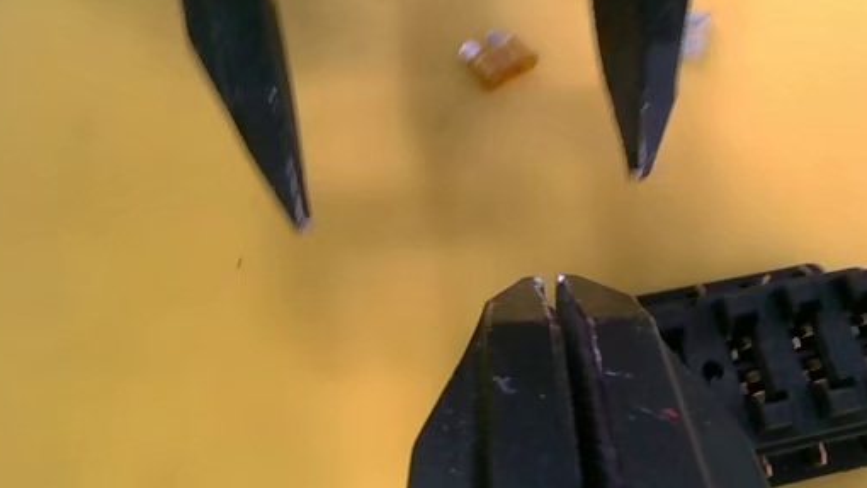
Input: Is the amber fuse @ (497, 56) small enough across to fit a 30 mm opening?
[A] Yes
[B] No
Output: [A]
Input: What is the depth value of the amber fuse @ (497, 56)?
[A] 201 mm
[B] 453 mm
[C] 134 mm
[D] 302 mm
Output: [A]
